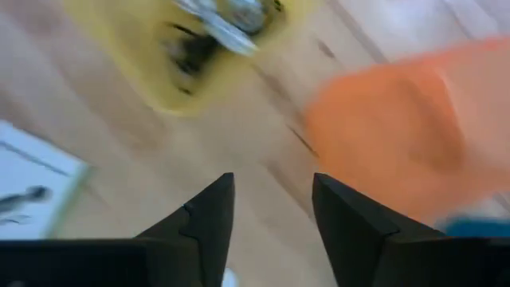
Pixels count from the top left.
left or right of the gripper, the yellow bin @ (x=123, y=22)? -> Left!
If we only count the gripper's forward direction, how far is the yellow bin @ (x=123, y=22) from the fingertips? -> It's 17.7 cm.
